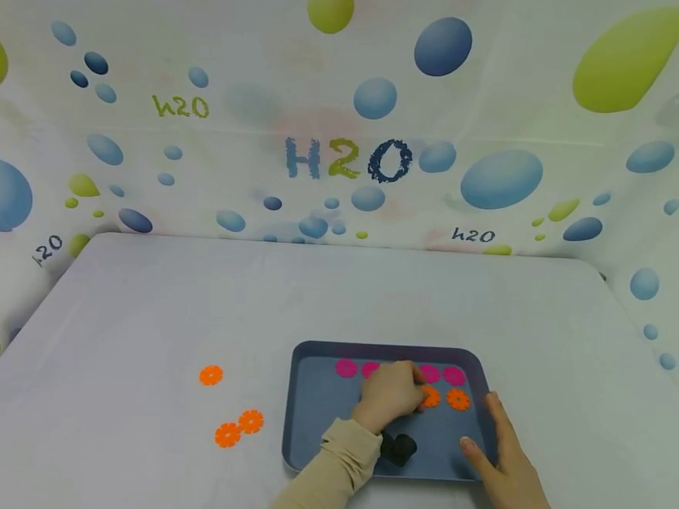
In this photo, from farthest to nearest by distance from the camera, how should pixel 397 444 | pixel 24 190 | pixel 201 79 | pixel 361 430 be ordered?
pixel 24 190 → pixel 201 79 → pixel 397 444 → pixel 361 430

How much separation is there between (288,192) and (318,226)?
101mm

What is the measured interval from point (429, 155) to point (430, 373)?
369 mm

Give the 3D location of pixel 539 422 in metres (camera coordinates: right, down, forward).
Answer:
(0.334, 0.312, 0.634)

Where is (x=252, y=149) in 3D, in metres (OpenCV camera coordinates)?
(-0.138, -0.184, 0.582)

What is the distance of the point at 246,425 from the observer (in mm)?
476

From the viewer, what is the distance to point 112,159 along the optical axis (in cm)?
59.1

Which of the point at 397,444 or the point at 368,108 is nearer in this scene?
the point at 397,444

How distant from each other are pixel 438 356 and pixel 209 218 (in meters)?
0.487

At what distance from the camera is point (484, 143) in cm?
57.0

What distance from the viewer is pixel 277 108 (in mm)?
527

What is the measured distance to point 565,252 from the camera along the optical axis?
77.2cm

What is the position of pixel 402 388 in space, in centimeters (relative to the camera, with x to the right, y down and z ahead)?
(7.3, 17.4, 43.5)

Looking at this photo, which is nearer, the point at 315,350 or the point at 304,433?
the point at 304,433

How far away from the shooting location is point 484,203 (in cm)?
67.3

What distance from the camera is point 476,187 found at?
64.1 cm

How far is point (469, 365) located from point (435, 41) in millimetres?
478

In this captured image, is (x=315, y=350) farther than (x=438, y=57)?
Yes

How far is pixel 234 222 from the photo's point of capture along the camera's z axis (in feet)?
2.323

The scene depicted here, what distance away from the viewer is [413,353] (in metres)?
0.568

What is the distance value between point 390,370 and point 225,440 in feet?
0.762

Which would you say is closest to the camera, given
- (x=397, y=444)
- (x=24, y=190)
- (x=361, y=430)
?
(x=361, y=430)

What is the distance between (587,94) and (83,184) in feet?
2.631
